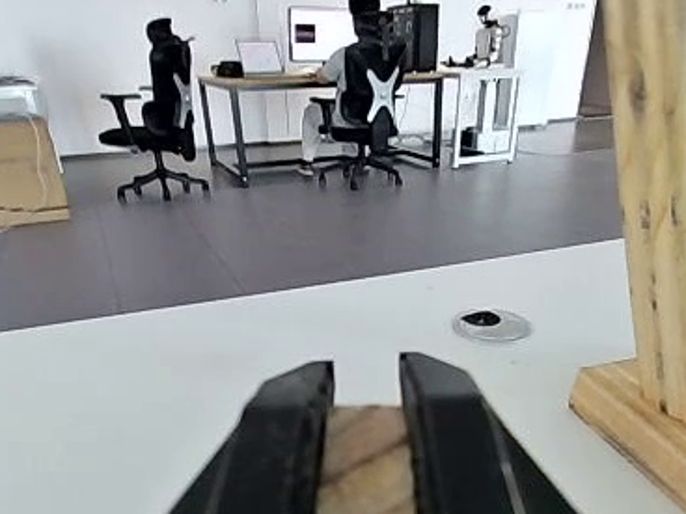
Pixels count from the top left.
Check whether the distance from the camera to the surface at (109, 380) exceeds 810 mm. Reply YES or NO.
NO
Guess how far the surface at (560, 440) is from the lens.
290 mm
How far is the surface at (511, 321) from where the picture was taken?
433 mm
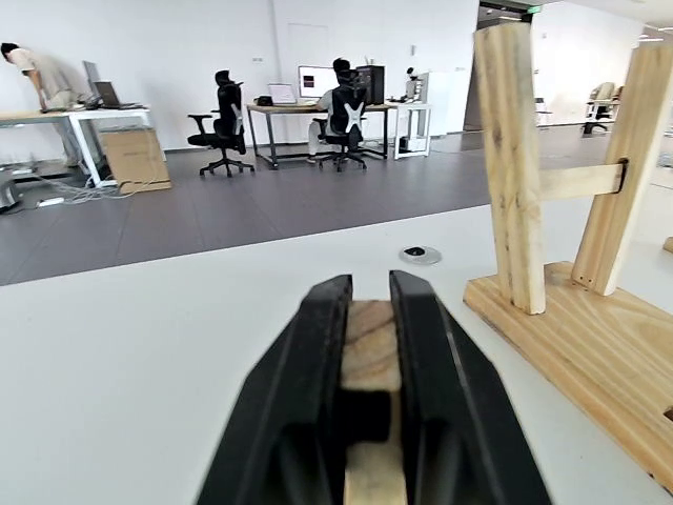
Check whether the distance from the camera to the short wooden bar at pixel (369, 343) exceeds 32 mm. Reply YES or NO.
YES
Guess how far the surface at (519, 126) is from the lens.
214 mm
How far is the surface at (515, 55) from where the picture was taken?
200 mm
